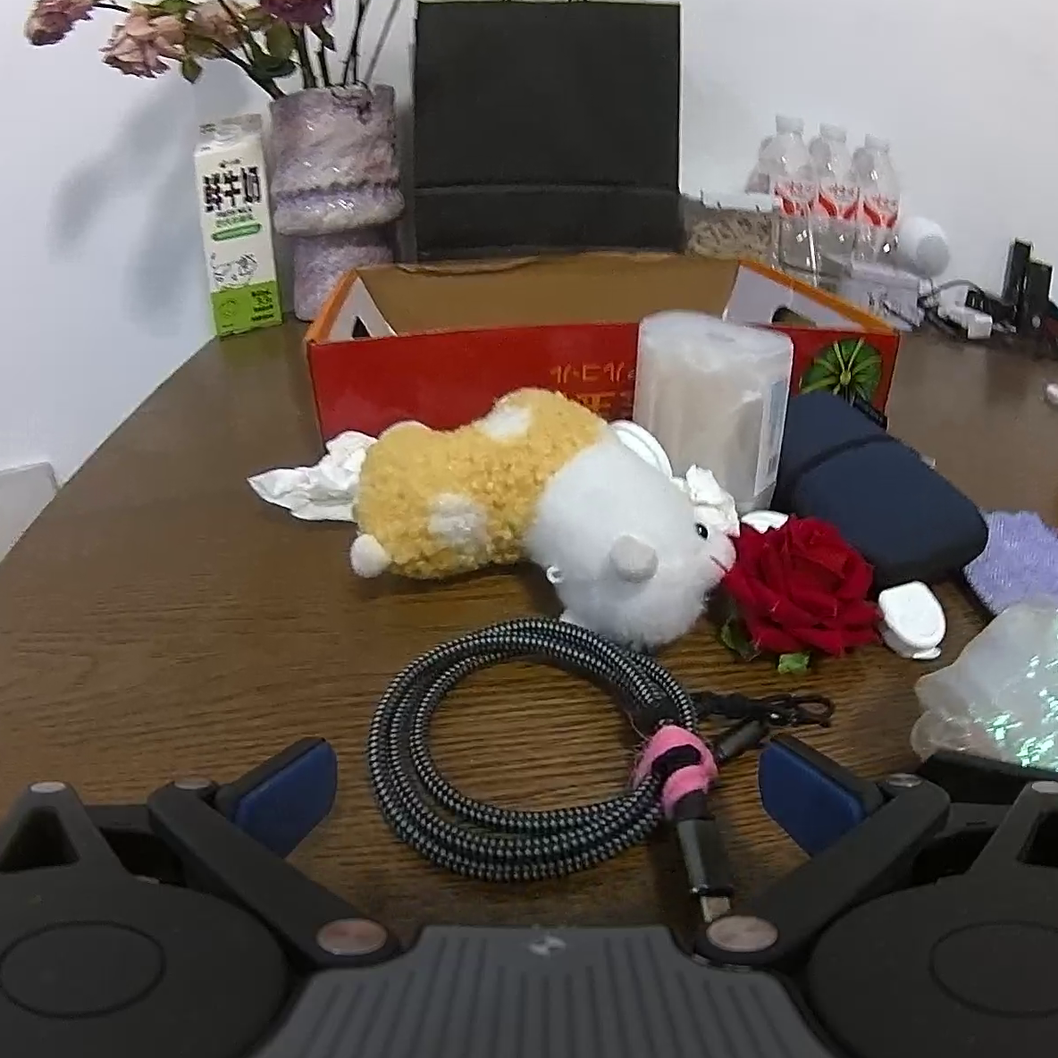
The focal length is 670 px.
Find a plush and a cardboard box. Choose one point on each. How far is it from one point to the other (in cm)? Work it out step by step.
Plush: at (537, 481), depth ≈ 23.2 cm
Cardboard box: at (482, 331), depth ≈ 30.3 cm
Difference across the image ≈ 8.8 cm
Depth difference = 30.3 - 23.2 = 7.1 cm
Straight-line distance = √(difference across the image² + depth difference²) = √(8.8² + 7.1²) = 11.3 cm
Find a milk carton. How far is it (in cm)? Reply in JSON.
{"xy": [230, 163], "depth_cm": 50.8}
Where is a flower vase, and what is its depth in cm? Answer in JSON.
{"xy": [339, 203], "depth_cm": 53.0}
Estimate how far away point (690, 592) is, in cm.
21.1
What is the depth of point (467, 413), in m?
0.33
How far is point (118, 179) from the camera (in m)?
0.56
